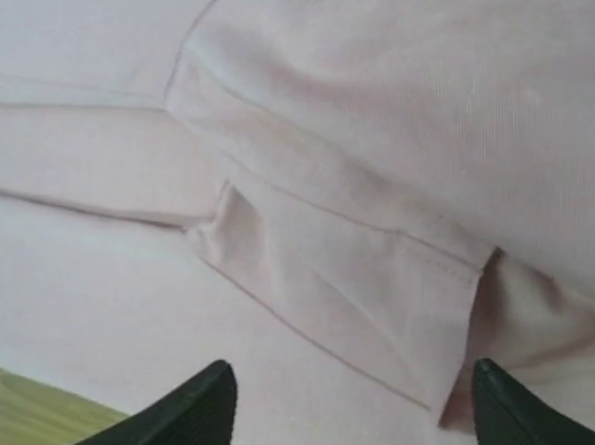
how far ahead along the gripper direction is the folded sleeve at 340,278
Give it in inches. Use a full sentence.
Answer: The gripper's remaining advance to be level with the folded sleeve at 340,278 is 2.5 inches.
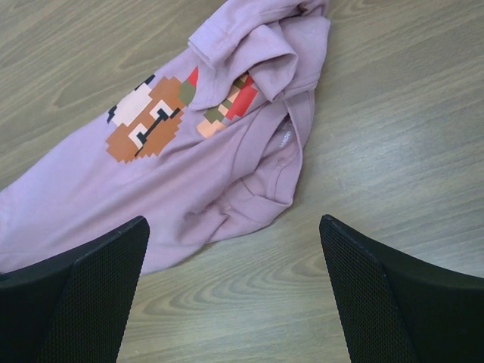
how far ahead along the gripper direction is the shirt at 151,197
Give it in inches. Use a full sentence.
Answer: The gripper's remaining advance to be level with the shirt is 4.0 inches.
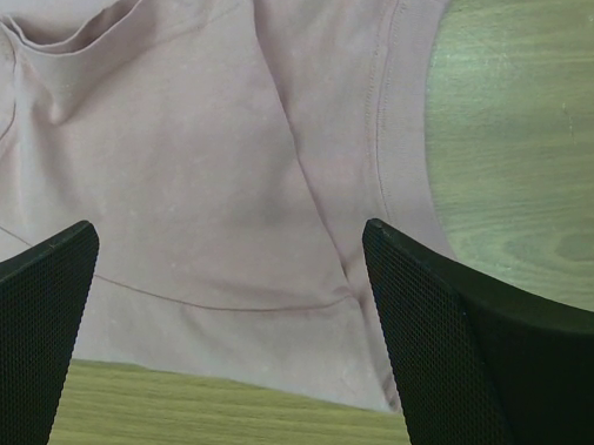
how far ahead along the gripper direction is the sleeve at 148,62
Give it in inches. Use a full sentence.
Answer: The gripper's remaining advance to be level with the sleeve at 148,62 is 4.8 inches.
